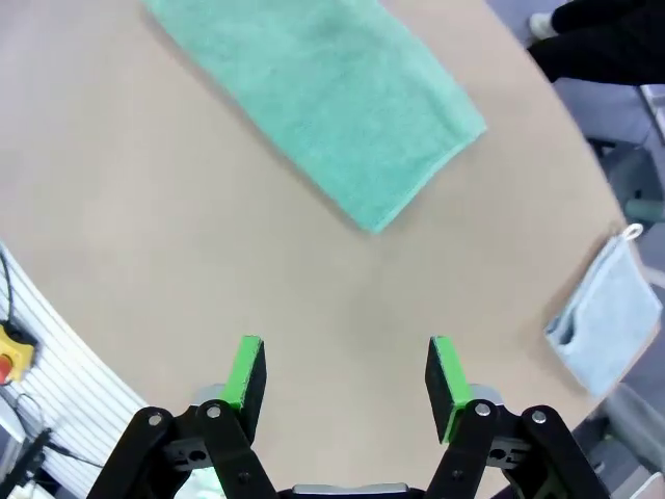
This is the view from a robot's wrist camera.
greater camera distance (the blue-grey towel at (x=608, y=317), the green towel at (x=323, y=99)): The blue-grey towel.
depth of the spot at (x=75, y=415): 540 mm.
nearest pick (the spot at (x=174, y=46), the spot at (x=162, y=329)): The spot at (x=174, y=46).
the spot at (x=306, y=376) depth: 392 mm.
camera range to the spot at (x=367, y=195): 353 mm.
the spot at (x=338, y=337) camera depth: 384 mm.
